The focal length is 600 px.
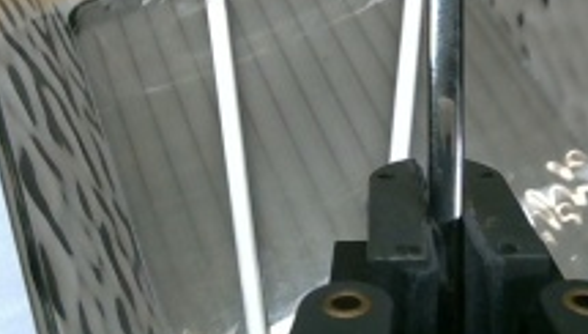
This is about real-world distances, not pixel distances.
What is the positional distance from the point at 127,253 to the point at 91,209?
0.069 feet

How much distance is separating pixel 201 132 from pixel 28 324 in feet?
0.260

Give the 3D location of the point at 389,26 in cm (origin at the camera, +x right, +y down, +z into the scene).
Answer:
(3.6, -5.3, 22.2)

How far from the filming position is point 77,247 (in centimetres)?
14.6

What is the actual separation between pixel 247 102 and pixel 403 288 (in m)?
0.149

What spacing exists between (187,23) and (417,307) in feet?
0.605

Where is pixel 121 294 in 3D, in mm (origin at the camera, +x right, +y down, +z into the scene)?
(-44, 33, 163)

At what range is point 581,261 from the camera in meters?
0.175

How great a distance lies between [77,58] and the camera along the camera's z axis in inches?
9.14

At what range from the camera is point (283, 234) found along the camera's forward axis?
0.635ft

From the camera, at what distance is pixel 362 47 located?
0.219 meters

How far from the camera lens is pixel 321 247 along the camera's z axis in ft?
0.621

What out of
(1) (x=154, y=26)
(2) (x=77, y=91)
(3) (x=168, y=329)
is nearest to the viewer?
(3) (x=168, y=329)

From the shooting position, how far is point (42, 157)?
0.492 ft

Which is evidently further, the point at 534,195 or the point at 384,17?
the point at 384,17

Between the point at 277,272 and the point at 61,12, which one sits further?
the point at 61,12

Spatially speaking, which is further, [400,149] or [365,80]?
[365,80]

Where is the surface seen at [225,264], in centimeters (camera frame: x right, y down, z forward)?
(-2.1, 3.1, 19.2)

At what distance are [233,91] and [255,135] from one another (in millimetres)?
17

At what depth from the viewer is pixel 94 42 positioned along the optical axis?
0.237 m

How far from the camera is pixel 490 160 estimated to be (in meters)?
0.193

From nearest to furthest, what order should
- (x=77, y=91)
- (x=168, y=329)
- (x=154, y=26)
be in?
(x=168, y=329)
(x=77, y=91)
(x=154, y=26)

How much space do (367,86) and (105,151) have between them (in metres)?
0.093
